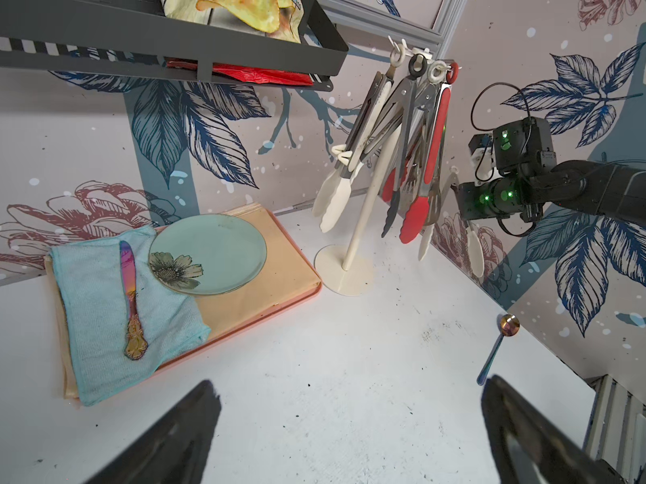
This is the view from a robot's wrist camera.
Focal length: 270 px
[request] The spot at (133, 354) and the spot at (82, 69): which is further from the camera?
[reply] It would be the spot at (133, 354).
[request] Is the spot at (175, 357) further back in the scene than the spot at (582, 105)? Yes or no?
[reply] no
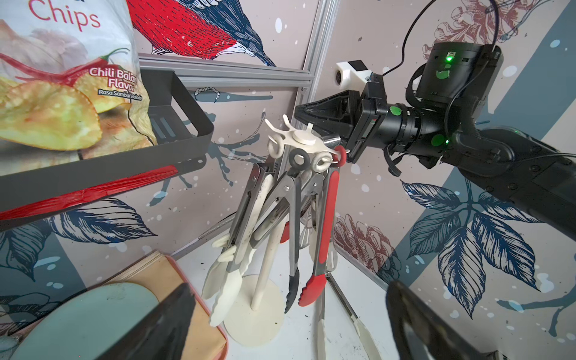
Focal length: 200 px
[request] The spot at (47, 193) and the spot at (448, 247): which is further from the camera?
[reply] It would be the spot at (448, 247).
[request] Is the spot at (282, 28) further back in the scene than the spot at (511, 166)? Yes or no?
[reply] yes
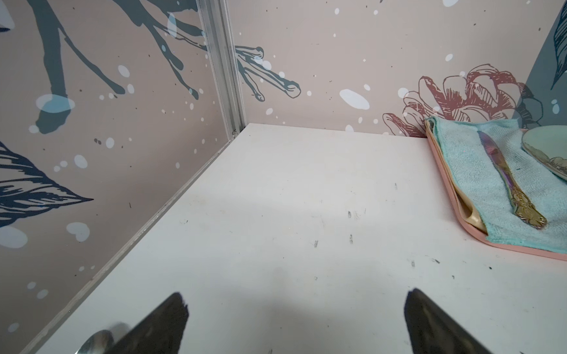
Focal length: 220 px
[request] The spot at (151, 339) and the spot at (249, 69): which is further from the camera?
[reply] It would be the spot at (249, 69).
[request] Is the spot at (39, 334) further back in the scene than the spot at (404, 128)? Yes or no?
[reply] no
